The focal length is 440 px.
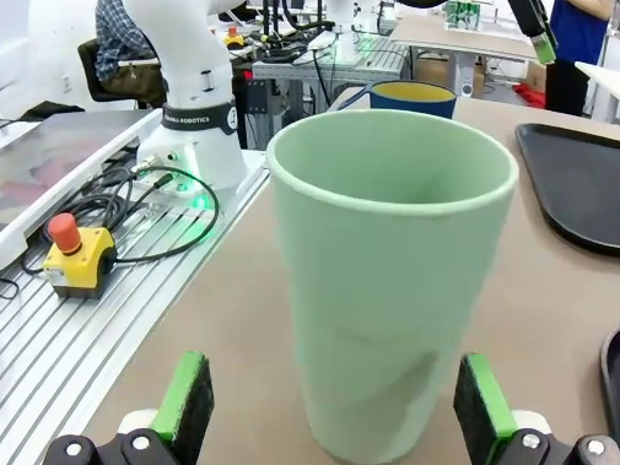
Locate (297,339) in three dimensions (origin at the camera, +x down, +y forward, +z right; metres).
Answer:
(0.045, 0.183, -0.005)

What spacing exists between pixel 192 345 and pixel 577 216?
0.396 metres

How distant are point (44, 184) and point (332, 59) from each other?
1242mm

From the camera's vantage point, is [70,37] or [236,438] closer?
[236,438]

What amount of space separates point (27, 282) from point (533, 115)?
879 mm

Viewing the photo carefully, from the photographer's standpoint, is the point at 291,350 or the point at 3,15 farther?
the point at 3,15

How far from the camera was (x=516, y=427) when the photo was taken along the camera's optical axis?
0.090m

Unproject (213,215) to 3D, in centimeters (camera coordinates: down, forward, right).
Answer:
(-2.7, 69.1, -15.4)

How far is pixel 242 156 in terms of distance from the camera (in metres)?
0.838

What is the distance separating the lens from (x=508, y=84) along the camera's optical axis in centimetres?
421.4

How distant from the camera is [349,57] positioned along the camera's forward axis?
1.684 meters

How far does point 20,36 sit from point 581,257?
1.439 meters

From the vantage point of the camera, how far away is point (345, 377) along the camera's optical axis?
16.7 cm

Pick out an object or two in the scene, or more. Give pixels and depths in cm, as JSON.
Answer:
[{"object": "mug", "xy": [413, 96], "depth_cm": 37.8}, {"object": "tumbler", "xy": [391, 290], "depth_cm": 13.3}]

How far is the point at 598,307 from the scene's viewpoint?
0.301 m

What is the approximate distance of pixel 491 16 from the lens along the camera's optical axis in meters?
3.086

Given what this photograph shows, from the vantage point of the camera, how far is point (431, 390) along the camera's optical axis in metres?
0.179

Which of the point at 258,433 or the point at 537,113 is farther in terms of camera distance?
the point at 537,113
